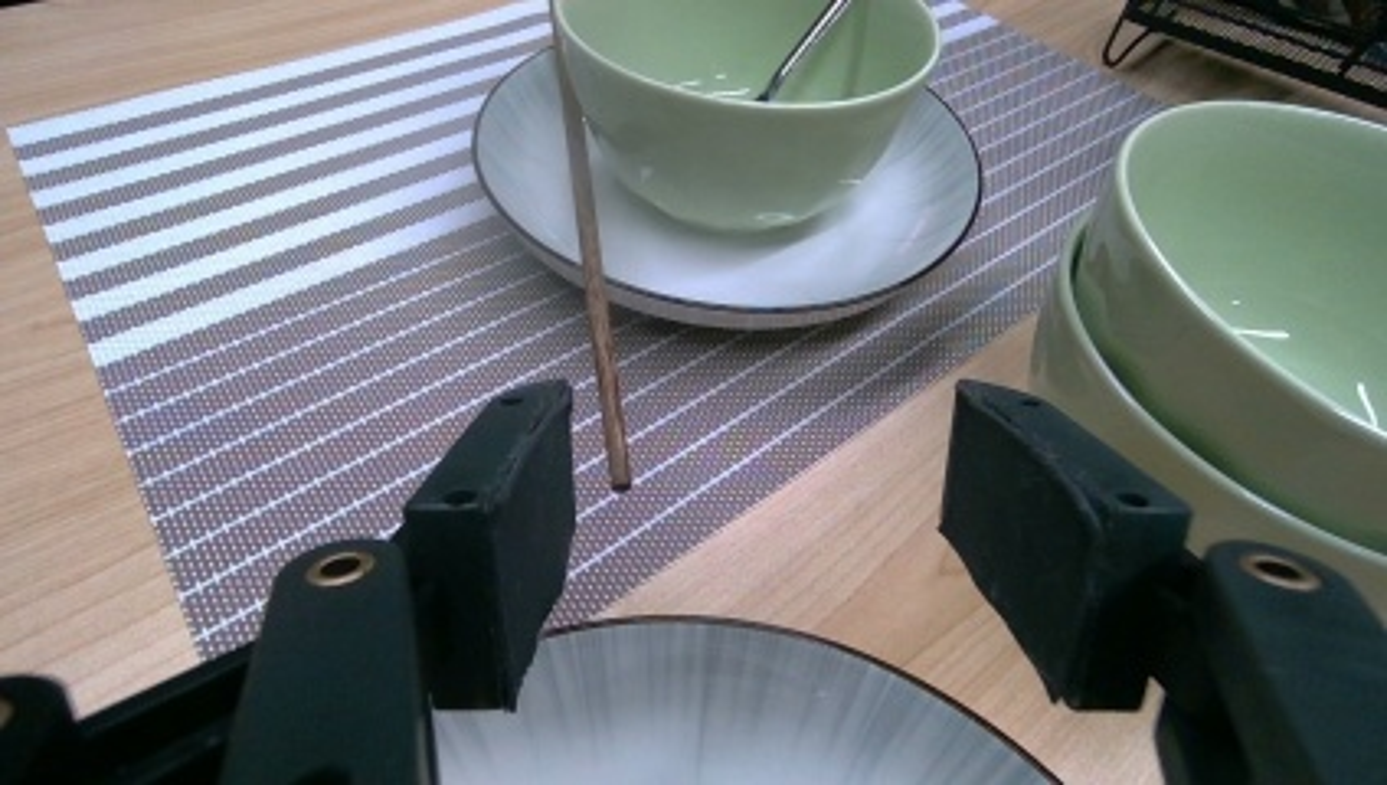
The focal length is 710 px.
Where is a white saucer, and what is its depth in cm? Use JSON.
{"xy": [796, 276], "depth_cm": 24.7}
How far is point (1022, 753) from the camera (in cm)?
12.0
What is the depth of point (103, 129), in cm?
28.4
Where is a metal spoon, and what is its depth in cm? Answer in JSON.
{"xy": [816, 37], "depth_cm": 25.5}
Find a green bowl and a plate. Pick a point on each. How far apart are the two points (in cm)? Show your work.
Green bowl: at (744, 165), depth ~ 20.6 cm
Plate: at (714, 701), depth ~ 13.9 cm
Gap in the image plane ~ 12.7 cm
Depth gap = 20.6 - 13.9 = 6.7 cm
Total distance = sqrt(gap in the image plane**2 + depth gap**2) = sqrt(12.7**2 + 6.7**2) = 14.4 cm
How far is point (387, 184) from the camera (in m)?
0.274
